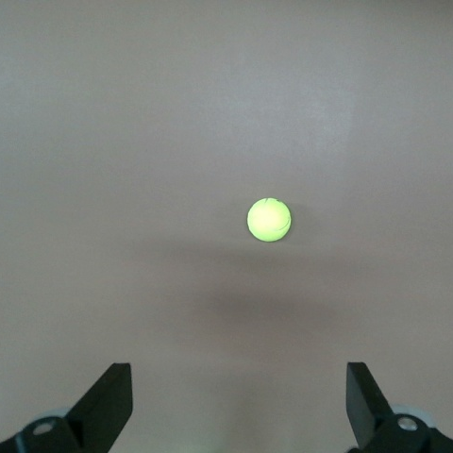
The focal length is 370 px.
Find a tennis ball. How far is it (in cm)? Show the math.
Location: (270, 221)
Opposite edges: (247, 219), (290, 219)
Apparent span = 290 - 247 = 43 px
Real span ≈ 6.4 cm
Depth = focal length * real span / apparent span = 370 * 6.4 / 43 = 55.1 cm
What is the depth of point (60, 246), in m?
0.616
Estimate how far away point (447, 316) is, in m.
0.609
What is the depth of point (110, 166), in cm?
59.0
